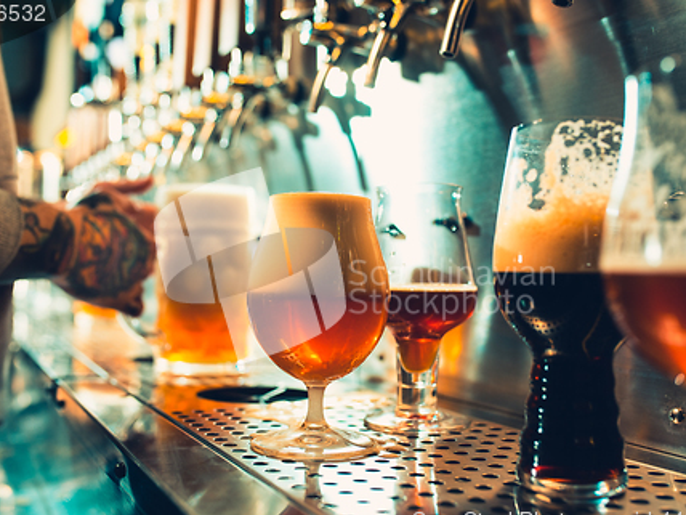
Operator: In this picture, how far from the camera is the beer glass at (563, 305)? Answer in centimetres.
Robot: approx. 47.7cm
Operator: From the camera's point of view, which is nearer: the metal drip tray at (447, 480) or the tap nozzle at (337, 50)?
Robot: the metal drip tray
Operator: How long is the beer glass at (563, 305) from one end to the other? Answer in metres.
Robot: approx. 0.193m
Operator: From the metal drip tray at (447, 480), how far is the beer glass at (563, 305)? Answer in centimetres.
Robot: approx. 10.9cm
